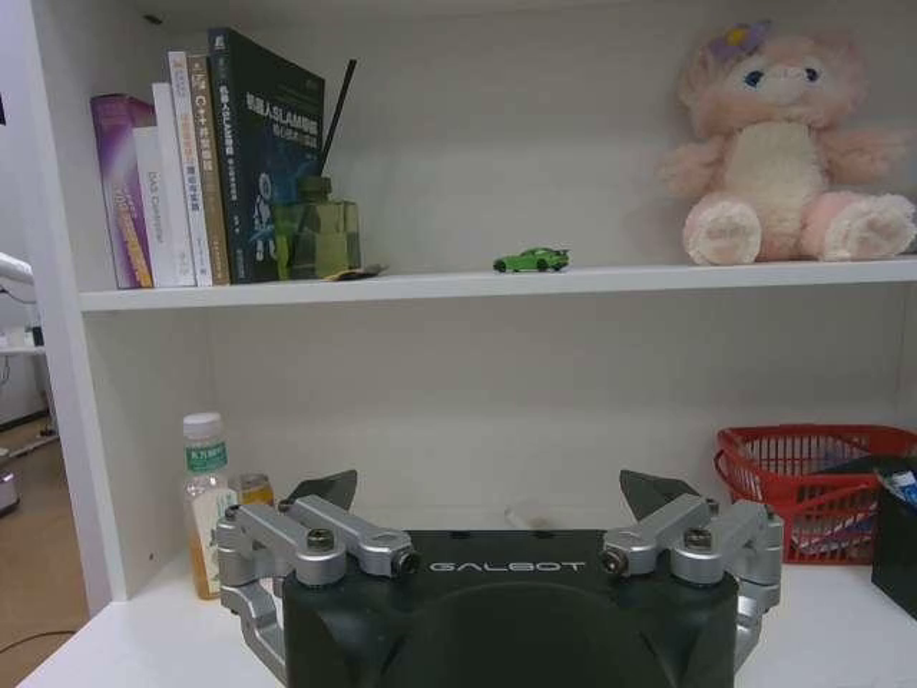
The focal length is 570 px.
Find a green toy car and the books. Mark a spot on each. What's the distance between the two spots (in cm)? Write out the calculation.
Green toy car: at (530, 258), depth ≈ 58.9 cm
Books: at (209, 159), depth ≈ 58.7 cm
Offset across the image ≈ 35.1 cm
Depth offset = 58.9 - 58.7 = 0.2 cm
Distance = √(offset across the image² + depth offset²) = √(35.1² + 0.2²) = 35.1 cm
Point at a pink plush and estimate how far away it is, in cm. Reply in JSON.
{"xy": [787, 144], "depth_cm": 60.2}
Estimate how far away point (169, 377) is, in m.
0.719
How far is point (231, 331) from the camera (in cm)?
81.4
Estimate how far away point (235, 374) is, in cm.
82.4
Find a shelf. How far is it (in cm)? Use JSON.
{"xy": [487, 284], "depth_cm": 53.7}
